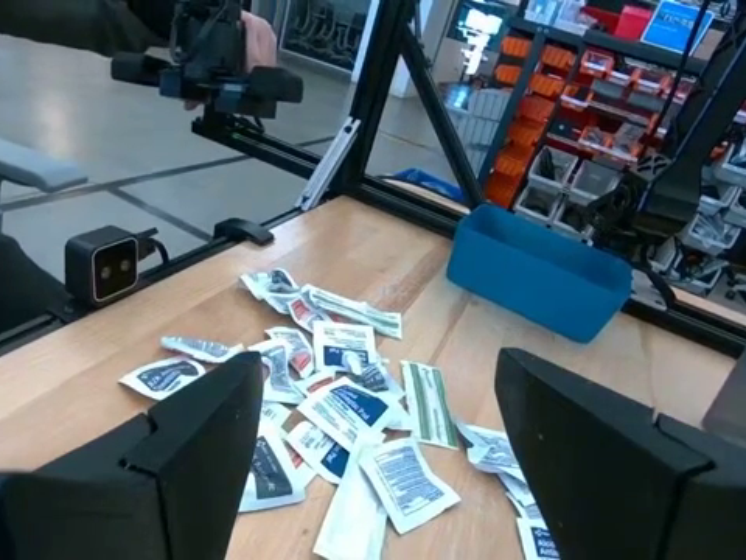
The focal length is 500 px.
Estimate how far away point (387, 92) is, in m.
0.677
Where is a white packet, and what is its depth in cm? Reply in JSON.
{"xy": [414, 492], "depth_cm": 30.3}
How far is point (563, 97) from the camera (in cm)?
216.6
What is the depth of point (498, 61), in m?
2.422
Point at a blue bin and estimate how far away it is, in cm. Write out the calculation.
Position in the image: (552, 279)
Edge pixels: (454, 239), (619, 308)
Size in pixels = √((619 - 454)² + (308 - 239)²) = 179 px
Real size ≈ 17.7 cm
Depth = focal length · real size / size in pixels = 500 · 17.7 / 179 = 49.4 cm
